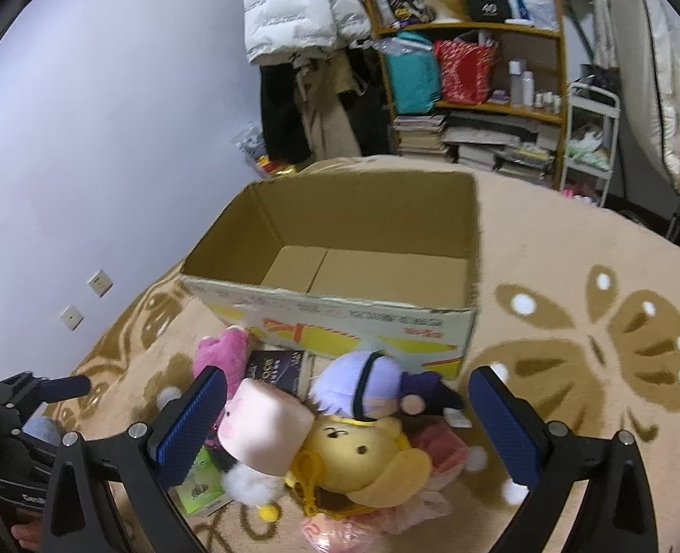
Tell me which of point (356, 95) and point (338, 525) is more distant from the lens. Return JSON. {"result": "point (356, 95)"}
Camera-to-point (401, 317) range, in metres? Round it. Return JSON. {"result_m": 0.17}
Depth of point (484, 433) from the viewer, in metres? Round it. Return JSON. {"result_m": 0.18}
If I'm looking through this camera, how far away is point (523, 290), in metres? Round it. Return JSON. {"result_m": 0.26}
depth from camera for point (133, 184)
I need it in metres. Round it. Return JSON. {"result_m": 0.87}
